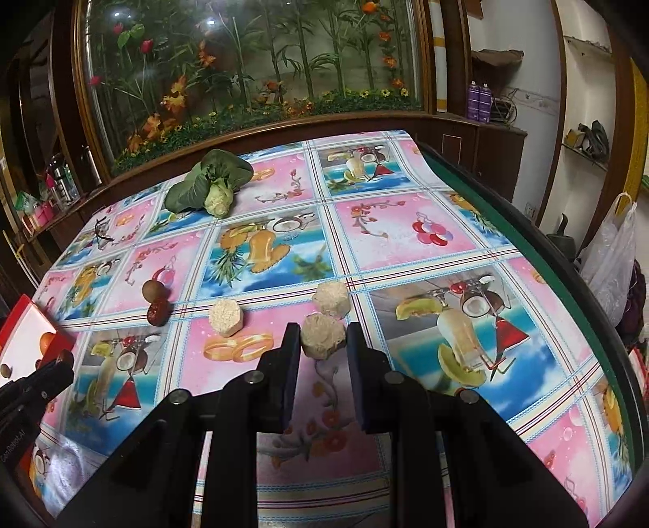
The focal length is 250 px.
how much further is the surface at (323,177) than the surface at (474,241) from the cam 0.132 meters.
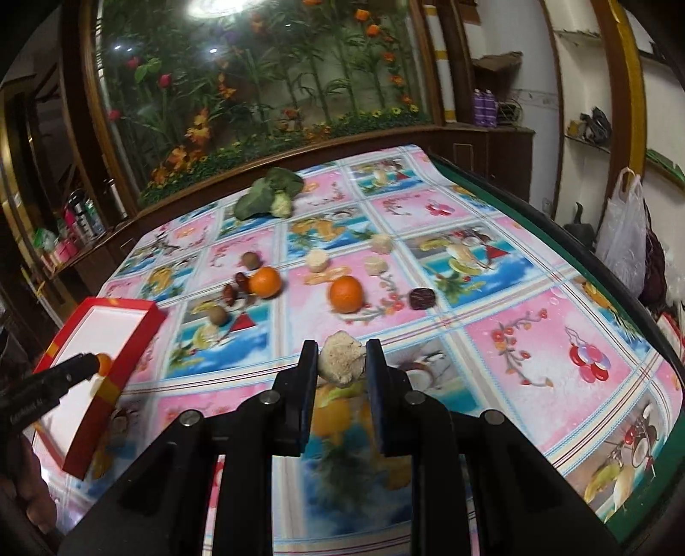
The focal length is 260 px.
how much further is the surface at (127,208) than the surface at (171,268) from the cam 0.677 meters.
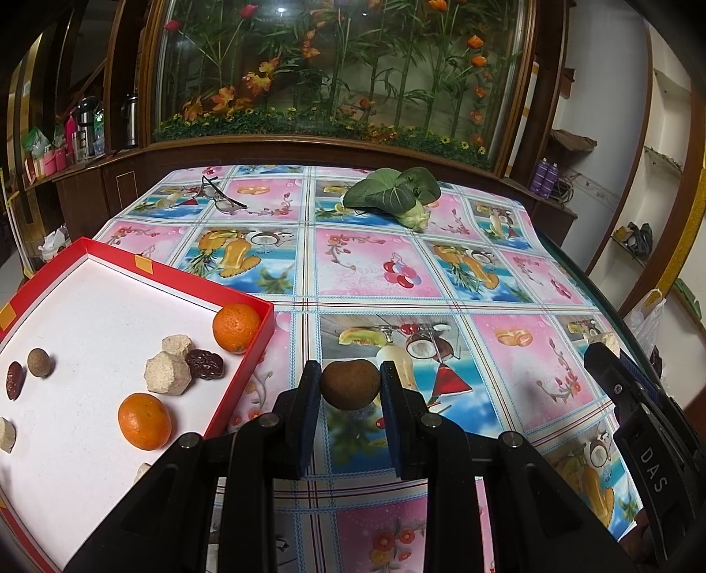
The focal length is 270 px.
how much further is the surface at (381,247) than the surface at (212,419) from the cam 0.198 meters.
